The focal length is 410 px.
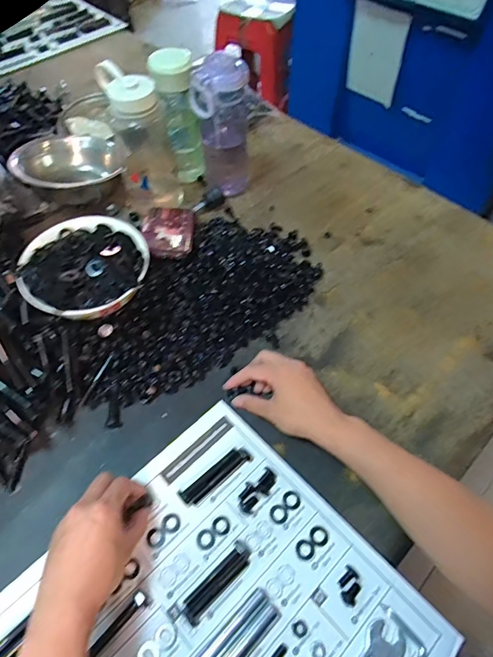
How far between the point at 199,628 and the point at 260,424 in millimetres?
207

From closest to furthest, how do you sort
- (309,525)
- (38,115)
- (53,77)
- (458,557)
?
(458,557)
(309,525)
(38,115)
(53,77)

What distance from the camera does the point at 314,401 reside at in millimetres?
457

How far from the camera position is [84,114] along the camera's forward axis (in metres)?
0.841

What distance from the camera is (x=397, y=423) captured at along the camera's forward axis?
1.646ft

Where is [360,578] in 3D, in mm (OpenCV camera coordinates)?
(113, 246, 407)

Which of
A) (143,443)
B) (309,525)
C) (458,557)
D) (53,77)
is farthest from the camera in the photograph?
(53,77)

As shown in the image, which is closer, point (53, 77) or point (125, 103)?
point (125, 103)

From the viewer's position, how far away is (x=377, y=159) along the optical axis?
6.136 ft

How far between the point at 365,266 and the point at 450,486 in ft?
1.157

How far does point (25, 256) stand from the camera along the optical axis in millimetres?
474

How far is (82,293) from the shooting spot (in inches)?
17.69

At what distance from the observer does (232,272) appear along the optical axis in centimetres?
56.4

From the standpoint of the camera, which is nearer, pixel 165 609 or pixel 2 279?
pixel 165 609

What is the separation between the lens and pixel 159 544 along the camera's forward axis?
430 mm

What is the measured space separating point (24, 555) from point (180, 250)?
1.350 ft

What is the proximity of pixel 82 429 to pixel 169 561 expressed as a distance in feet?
0.604

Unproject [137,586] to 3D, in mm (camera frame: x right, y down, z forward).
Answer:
(-108, 255, 409)

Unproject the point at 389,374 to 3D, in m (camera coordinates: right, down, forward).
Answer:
(0.187, 0.060, 0.540)

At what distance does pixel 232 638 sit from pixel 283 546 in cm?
9.1

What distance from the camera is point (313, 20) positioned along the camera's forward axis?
1569mm

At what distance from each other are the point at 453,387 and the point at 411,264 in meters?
0.208

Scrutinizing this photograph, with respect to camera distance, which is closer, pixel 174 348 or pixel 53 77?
pixel 174 348
